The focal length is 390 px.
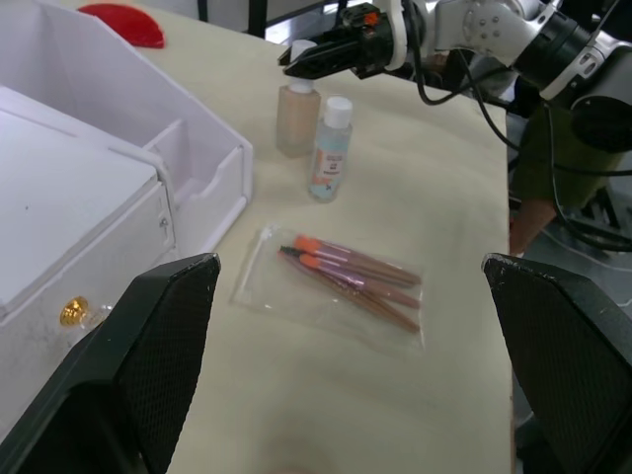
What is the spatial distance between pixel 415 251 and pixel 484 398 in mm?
140

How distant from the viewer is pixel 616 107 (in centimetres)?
31.9

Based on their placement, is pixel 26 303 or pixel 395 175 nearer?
pixel 26 303

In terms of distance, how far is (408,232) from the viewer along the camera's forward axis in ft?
1.258

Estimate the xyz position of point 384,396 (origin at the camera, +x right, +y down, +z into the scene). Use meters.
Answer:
(0.047, 0.111, 0.266)

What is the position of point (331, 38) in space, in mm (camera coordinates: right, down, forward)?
(15, -190, 375)

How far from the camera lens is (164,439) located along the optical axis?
69 mm

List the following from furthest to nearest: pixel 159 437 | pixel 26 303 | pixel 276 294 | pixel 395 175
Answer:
pixel 395 175 → pixel 276 294 → pixel 26 303 → pixel 159 437

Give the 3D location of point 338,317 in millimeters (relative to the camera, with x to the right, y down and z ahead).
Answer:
(18, 65, 304)

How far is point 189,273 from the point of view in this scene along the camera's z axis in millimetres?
82

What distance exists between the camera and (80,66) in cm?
32.7

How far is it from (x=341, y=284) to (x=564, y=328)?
0.253m

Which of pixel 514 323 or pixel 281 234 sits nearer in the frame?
pixel 514 323

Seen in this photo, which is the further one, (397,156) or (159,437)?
(397,156)

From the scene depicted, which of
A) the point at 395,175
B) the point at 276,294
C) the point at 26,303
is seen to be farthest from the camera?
the point at 395,175

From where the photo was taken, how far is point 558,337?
0.070 metres

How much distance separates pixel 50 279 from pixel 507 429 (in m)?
0.285

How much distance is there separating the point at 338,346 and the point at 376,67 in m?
0.271

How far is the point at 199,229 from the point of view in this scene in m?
0.303

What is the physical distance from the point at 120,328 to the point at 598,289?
0.272 ft

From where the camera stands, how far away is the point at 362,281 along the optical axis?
320mm

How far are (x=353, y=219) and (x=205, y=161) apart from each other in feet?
0.489

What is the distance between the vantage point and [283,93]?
1.312 feet
